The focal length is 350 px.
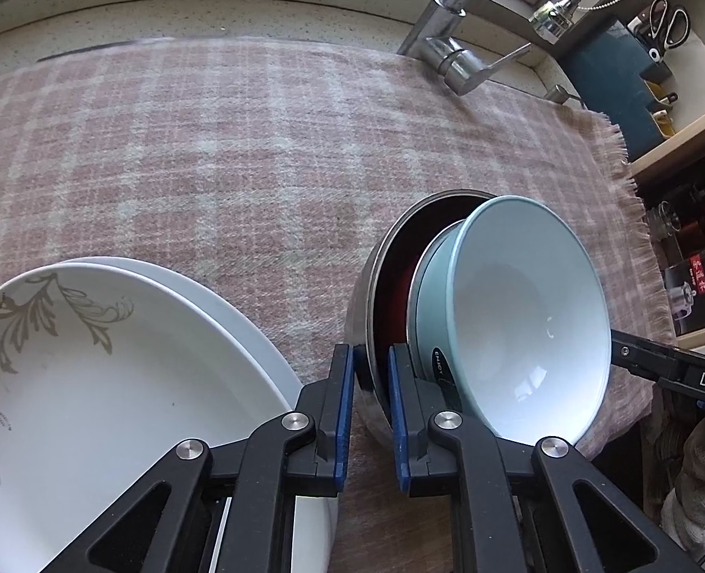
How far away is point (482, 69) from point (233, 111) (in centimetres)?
22.3

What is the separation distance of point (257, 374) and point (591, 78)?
666 millimetres

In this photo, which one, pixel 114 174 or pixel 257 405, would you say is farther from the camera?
pixel 114 174

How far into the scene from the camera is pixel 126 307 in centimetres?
11.6

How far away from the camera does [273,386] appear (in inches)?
4.51

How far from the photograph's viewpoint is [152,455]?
121 mm

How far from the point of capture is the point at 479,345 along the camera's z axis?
143 millimetres

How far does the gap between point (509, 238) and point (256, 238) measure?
130mm

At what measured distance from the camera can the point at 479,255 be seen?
0.454ft

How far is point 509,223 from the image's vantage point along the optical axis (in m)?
0.138

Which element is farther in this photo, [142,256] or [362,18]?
[362,18]

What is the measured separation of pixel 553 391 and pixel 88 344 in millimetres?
211

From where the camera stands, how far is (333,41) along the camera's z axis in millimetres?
308

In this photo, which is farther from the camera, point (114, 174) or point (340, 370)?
point (114, 174)

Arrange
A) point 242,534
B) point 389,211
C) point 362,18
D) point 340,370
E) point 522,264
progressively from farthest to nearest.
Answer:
1. point 362,18
2. point 389,211
3. point 522,264
4. point 340,370
5. point 242,534

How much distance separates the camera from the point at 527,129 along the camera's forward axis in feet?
1.096

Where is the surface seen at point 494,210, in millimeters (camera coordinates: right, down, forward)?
(57, -30, 129)

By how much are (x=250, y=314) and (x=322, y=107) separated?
0.158m

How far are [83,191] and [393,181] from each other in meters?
0.205

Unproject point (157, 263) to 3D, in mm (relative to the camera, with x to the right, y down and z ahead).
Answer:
(-102, -11, 161)

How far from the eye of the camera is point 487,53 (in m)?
0.430

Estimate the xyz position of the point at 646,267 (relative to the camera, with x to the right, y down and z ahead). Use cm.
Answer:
(42.0, -2.0, 36.5)

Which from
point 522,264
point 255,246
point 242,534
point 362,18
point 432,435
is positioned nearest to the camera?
point 242,534
